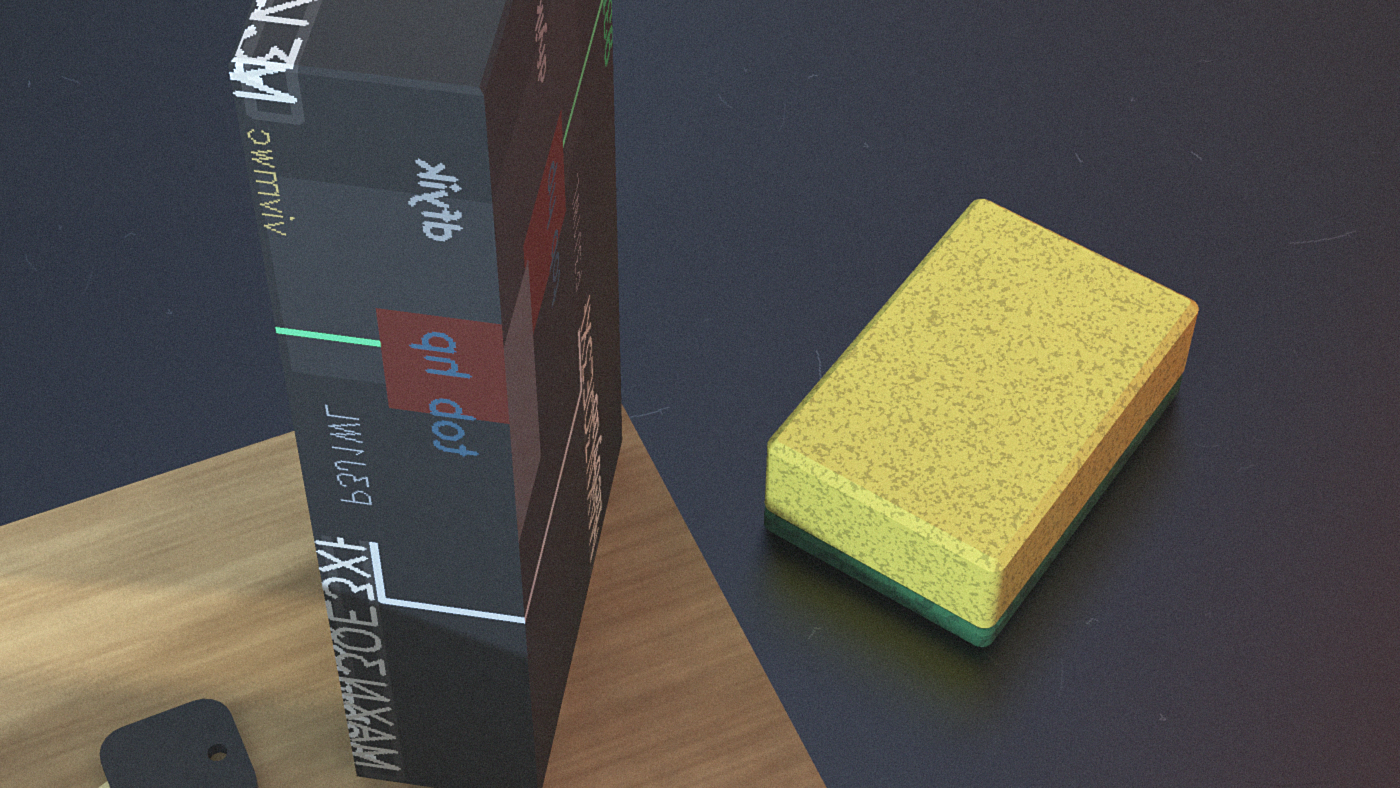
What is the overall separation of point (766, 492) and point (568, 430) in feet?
0.241

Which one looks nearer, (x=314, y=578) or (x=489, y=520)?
(x=489, y=520)

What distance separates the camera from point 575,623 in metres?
0.546

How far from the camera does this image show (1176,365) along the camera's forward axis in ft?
1.900

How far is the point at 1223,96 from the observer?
2.145ft

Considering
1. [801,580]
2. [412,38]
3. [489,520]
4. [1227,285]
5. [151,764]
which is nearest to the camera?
[412,38]

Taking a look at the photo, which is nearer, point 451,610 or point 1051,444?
point 451,610

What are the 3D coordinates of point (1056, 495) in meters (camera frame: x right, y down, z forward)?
(0.073, 0.021, 0.541)

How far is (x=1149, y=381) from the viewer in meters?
0.564

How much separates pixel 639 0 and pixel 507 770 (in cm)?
23.4

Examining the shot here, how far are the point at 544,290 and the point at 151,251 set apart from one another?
7.83 inches

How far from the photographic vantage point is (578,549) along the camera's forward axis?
0.535 meters

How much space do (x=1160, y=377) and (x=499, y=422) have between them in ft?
0.631

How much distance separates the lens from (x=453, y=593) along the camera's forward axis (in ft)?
1.551

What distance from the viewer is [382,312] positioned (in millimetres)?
414

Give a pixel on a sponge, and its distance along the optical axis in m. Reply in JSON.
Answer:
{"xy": [977, 419], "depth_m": 0.551}

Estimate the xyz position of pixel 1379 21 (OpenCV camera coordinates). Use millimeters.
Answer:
(172, -94, 671)

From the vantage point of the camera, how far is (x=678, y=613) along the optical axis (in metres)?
0.556
